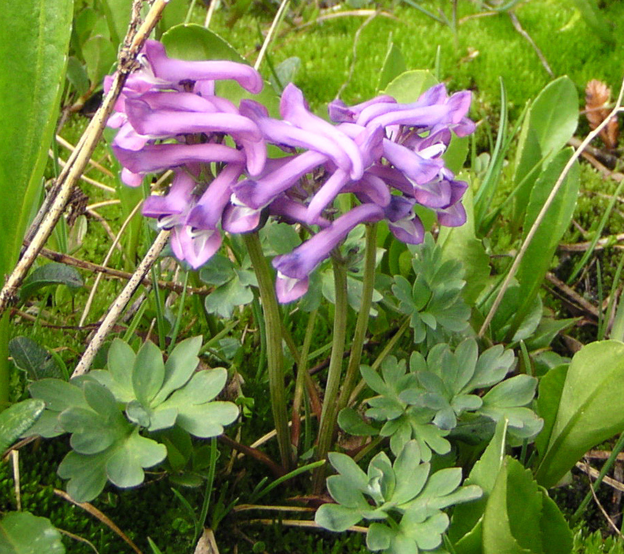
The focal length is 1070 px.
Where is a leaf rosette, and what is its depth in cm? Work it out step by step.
Pixel: (130, 413)
Opposite edges: (29, 432), (224, 370)
Apparent size = √((224 - 29)² + (432 - 370)²) = 205 px
True size ≈ 4.5 cm
Distance from the camera = focal length × true size / apparent size = 1070 × 4.5 / 205 = 23.5 cm
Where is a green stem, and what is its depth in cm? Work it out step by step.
Pixel: (273, 345)
Opposite edges: (255, 232), (287, 466)
Apparent size = √((287 - 255)² + (466 - 232)²) = 236 px
True size ≈ 5.5 cm
Distance from the camera = focal length × true size / apparent size = 1070 × 5.5 / 236 = 24.9 cm
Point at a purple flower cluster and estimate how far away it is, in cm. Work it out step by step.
Pixel: (292, 180)
Opposite edges: (114, 140), (464, 183)
Apparent size = √((464 - 114)² + (183 - 140)²) = 353 px
True size ≈ 7.1 cm
Distance from the camera = focal length × true size / apparent size = 1070 × 7.1 / 353 = 21.5 cm
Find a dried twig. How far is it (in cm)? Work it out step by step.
Pixel: (117, 272)
Opposite edges: (40, 253), (209, 293)
Apparent size = √((209 - 40)² + (293 - 253)²) = 174 px
True size ≈ 4.8 cm
Distance from the camera = focal length × true size / apparent size = 1070 × 4.8 / 174 = 29.5 cm
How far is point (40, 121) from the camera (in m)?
0.25
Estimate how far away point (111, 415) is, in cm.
23.4
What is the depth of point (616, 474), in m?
0.30
